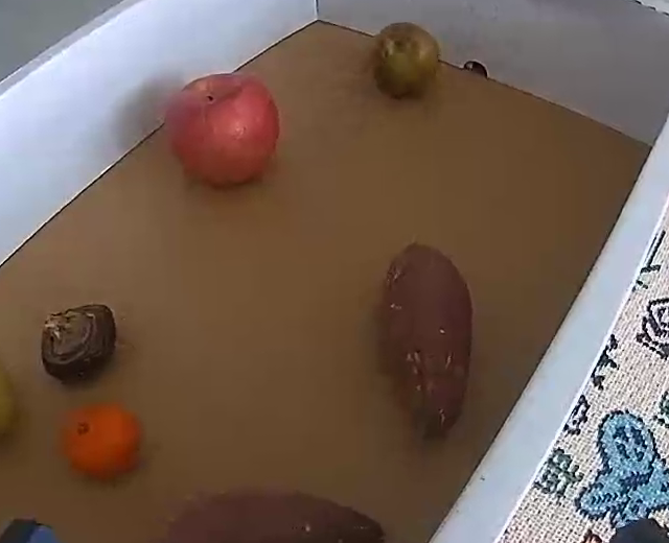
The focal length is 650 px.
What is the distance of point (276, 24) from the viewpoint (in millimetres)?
468

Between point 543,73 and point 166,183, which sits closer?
point 166,183

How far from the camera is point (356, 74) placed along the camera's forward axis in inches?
17.60

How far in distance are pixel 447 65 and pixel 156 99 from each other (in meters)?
0.21

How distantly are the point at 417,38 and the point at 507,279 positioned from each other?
0.585ft

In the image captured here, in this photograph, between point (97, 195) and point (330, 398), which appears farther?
point (97, 195)

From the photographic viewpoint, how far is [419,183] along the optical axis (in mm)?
374

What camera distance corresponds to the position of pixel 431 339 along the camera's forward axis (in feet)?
0.88

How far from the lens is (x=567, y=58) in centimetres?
39.4

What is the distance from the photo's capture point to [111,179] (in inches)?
15.35

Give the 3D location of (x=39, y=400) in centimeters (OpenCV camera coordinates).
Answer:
(-14.7, 6.2, 29.2)

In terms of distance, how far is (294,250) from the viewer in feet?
1.13

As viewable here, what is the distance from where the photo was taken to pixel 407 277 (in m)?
0.29

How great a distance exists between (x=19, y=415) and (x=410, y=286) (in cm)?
20.0

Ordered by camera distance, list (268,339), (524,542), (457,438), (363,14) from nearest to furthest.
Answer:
(524,542) → (457,438) → (268,339) → (363,14)

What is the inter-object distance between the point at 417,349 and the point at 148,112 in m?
0.25

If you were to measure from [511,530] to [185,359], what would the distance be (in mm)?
171

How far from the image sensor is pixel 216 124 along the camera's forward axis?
1.122ft

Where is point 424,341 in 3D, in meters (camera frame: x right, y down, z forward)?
(0.038, 0.030, 0.269)

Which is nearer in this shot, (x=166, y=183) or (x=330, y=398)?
(x=330, y=398)

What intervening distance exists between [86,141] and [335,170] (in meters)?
0.15

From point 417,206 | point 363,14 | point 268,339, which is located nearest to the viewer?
point 268,339

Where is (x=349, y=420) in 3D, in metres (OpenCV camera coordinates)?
(0.007, 0.066, 0.281)
